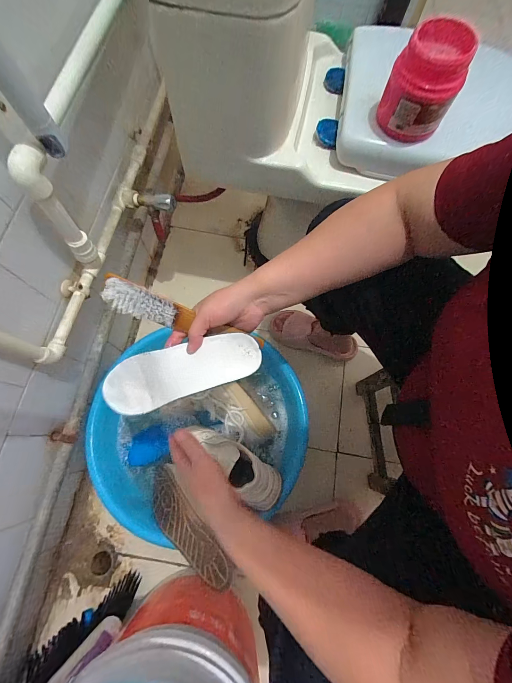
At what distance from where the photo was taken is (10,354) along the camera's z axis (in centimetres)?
43.3

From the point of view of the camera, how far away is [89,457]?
1.959 feet

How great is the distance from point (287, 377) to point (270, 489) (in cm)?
23.7

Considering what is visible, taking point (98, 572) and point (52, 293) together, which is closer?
point (52, 293)

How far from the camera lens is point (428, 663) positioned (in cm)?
21.3

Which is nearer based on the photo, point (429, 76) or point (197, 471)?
point (197, 471)

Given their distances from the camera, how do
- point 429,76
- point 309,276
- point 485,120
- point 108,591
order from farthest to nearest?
point 108,591 > point 485,120 > point 429,76 > point 309,276

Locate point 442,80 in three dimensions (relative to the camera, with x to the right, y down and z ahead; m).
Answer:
(0.254, -0.356, 0.396)

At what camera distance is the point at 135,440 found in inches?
26.87

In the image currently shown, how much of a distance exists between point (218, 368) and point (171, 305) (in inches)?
3.85

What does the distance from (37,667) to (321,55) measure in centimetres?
135.2

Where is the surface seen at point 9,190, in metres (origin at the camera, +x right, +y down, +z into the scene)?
(-0.330, -0.203, 0.392)

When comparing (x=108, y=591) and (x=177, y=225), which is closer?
(x=108, y=591)

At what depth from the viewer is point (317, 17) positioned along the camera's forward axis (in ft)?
2.603

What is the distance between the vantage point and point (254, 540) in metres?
0.301

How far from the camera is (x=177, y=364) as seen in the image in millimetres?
370

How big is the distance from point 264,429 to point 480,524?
0.496 metres

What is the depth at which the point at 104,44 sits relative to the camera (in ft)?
1.961

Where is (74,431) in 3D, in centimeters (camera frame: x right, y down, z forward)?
(-34.7, 17.0, 56.3)

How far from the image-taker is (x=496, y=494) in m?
0.207

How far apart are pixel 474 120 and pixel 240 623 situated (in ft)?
2.978

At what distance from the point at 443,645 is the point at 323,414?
58.6 centimetres

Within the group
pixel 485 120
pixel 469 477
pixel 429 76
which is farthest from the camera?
pixel 485 120
